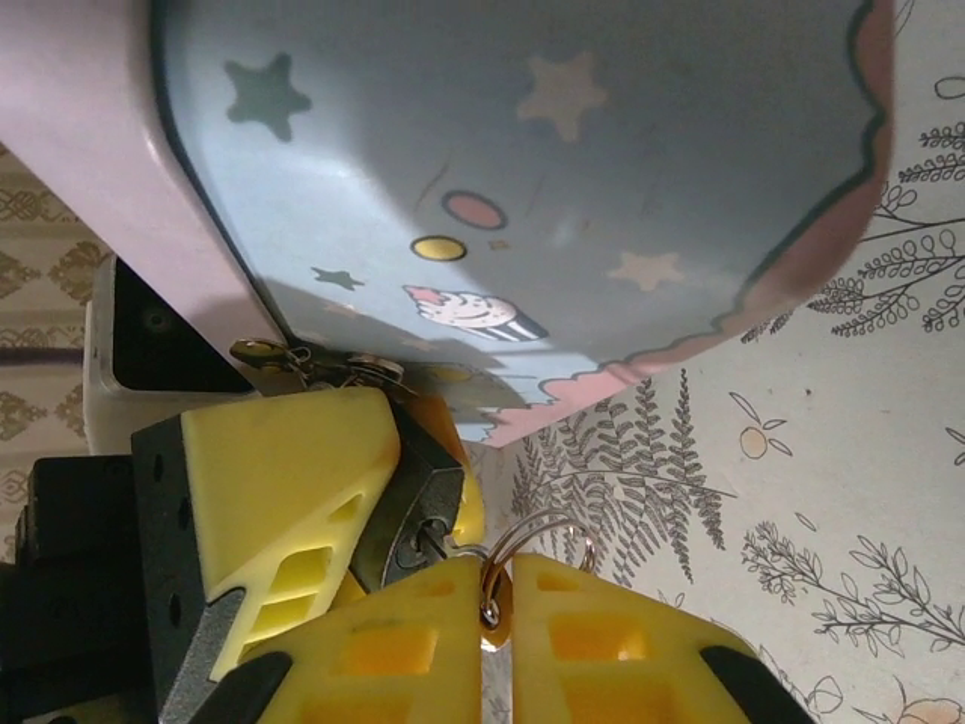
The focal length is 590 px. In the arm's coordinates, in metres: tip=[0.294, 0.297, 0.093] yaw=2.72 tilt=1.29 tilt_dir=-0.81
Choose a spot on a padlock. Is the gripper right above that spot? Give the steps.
Padlock: pixel (410, 521)
Spot straight below the gripper: (866, 525)
Gap right in the picture ≈ -0.013 m
Gap up in the picture ≈ 0.007 m
Picture right, in the arm's axes = (cos(yaw), sin(yaw)) = (cos(2.72), sin(2.72)) = (-0.912, 0.409)
Picture up, in the arm's axes = (-sin(yaw), cos(yaw)) = (-0.409, -0.912)
Move = gap right × picture right + gap up × picture up = -0.013 × (-0.912, 0.409) + 0.007 × (-0.409, -0.912) = (0.009, -0.012) m
New position = tip + move = (0.294, 0.297) + (0.009, -0.012) = (0.303, 0.285) m
Distance to move = √(0.009² + (-0.012)²) = 0.015 m
Lined up (within 0.02 m)? 0.015 < 0.02, so yes
